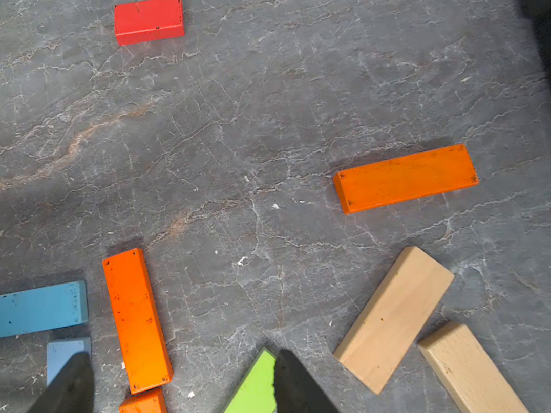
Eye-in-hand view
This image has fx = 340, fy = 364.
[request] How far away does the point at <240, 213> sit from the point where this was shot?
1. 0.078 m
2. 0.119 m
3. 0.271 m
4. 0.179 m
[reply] 3
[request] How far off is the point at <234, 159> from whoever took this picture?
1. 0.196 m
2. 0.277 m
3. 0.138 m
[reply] 2
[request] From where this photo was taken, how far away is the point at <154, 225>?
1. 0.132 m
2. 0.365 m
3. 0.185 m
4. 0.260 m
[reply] 4
